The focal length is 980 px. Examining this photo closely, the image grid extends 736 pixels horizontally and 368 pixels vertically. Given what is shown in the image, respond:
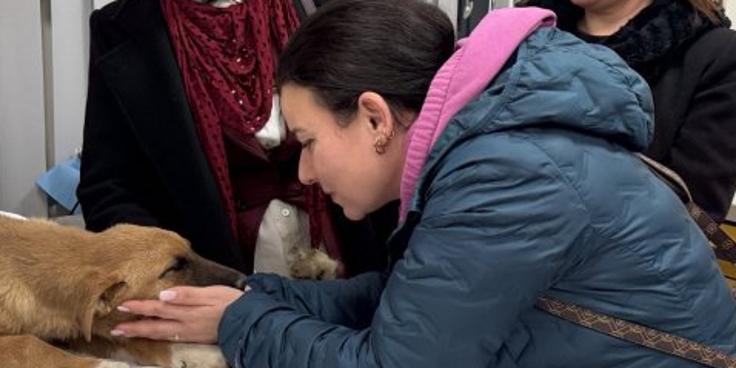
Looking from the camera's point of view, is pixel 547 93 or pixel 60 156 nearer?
pixel 547 93

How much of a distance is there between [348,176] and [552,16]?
0.32 m

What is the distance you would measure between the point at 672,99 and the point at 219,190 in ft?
2.81

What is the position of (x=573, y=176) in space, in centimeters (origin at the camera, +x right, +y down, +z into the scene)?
(22, -1, 109)

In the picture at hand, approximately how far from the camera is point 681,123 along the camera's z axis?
186cm

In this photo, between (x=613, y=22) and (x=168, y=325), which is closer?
(x=168, y=325)

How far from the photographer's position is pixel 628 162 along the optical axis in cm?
117

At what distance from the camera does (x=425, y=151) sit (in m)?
1.17

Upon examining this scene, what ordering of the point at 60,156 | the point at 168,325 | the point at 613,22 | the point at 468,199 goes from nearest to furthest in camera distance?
the point at 468,199 → the point at 168,325 → the point at 613,22 → the point at 60,156

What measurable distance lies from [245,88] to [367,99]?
622 mm

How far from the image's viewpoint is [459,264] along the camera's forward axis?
1.06 metres

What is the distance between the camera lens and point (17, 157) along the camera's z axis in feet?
9.25

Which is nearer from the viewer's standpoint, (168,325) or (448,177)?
(448,177)

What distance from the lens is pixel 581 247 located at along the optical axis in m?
1.11

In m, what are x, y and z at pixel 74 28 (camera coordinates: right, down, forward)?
(-0.86, -0.46, 2.84)

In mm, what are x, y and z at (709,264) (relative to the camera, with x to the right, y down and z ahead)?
(416, 98, 1230)

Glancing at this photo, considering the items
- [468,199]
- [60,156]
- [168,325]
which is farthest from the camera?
[60,156]

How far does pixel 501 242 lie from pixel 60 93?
2098 mm

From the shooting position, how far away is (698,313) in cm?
120

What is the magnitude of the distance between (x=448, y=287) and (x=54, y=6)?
2083 mm

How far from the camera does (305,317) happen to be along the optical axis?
1245 millimetres

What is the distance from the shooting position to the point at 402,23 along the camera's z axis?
4.07 feet

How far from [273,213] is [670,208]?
0.81 meters
